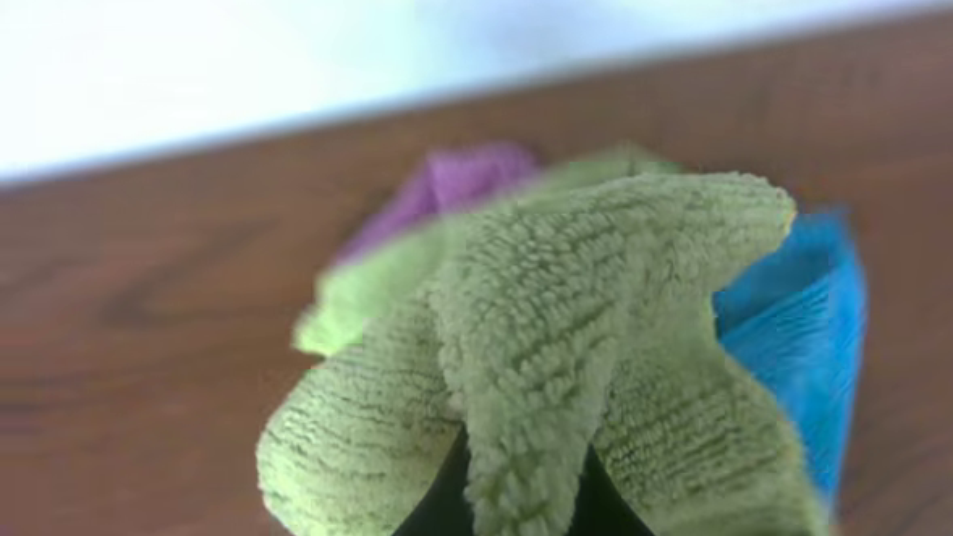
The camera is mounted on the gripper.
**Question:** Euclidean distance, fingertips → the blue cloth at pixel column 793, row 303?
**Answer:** 21.3 cm

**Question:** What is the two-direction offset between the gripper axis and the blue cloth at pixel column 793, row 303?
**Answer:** 13.7 cm to the right and 6.2 cm down

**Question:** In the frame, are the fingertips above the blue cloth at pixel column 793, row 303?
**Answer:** no

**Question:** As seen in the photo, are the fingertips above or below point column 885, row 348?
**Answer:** below

